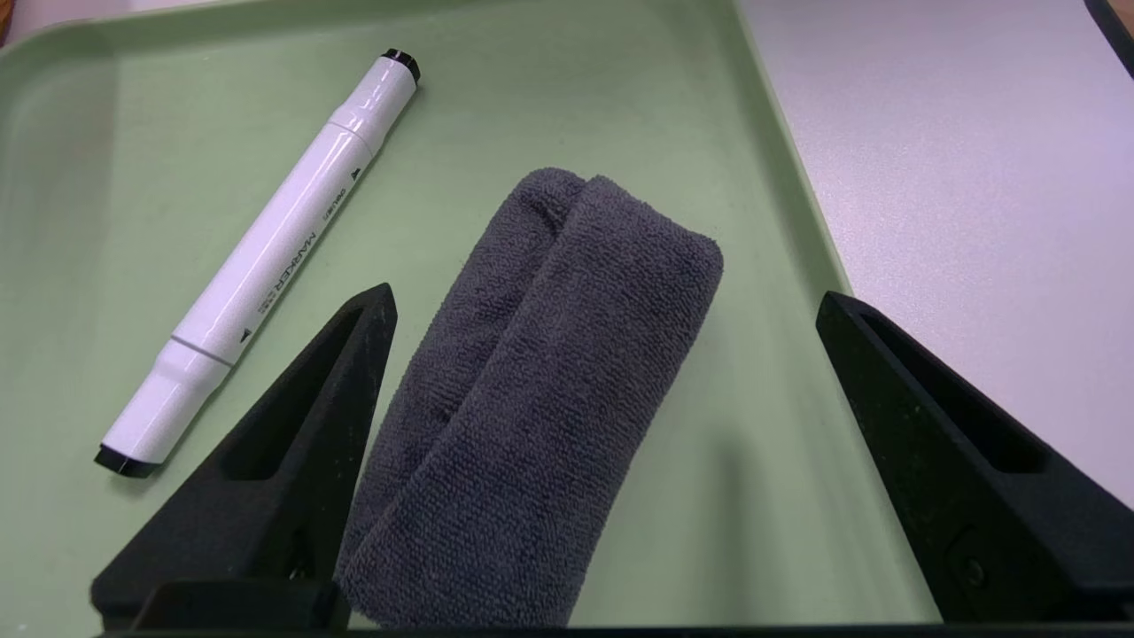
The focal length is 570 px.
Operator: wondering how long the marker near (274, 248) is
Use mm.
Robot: Best guess, 153 millimetres.
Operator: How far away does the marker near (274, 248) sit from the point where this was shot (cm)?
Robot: The marker near (274, 248) sits about 16.8 centimetres away.
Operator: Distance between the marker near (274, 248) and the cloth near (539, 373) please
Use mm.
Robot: About 99 millimetres, straight-line.
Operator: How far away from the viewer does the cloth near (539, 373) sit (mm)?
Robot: Maybe 121 millimetres.
